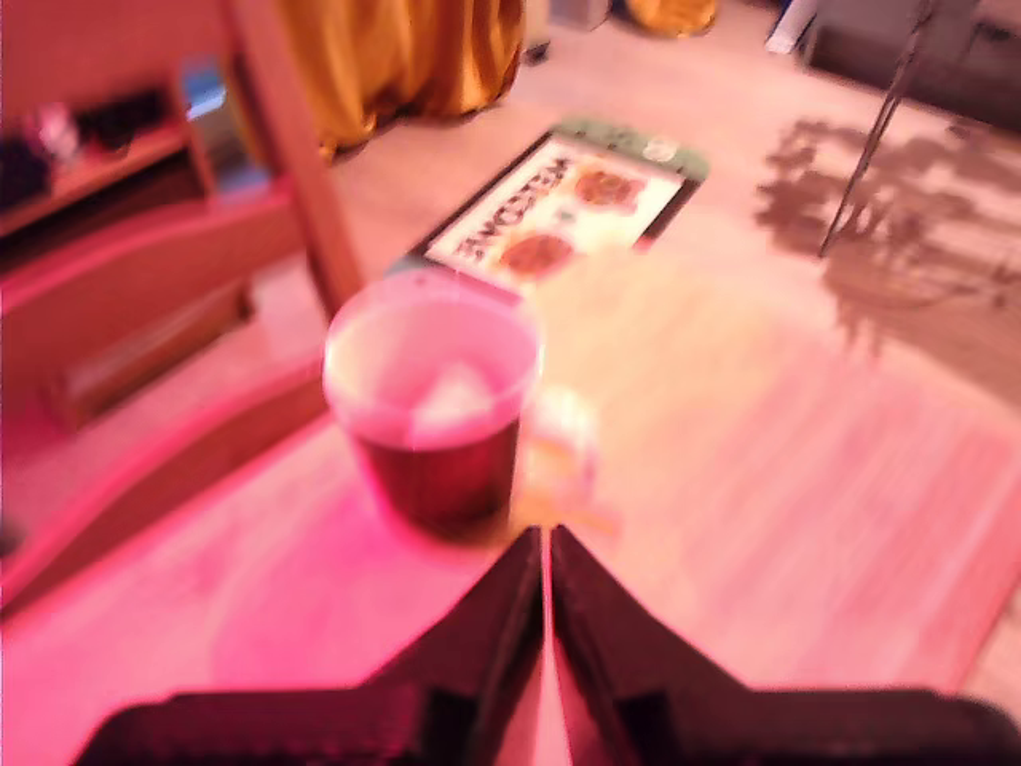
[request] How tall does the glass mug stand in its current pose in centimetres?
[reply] around 8.0 cm
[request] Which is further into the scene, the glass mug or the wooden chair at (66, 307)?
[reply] the wooden chair
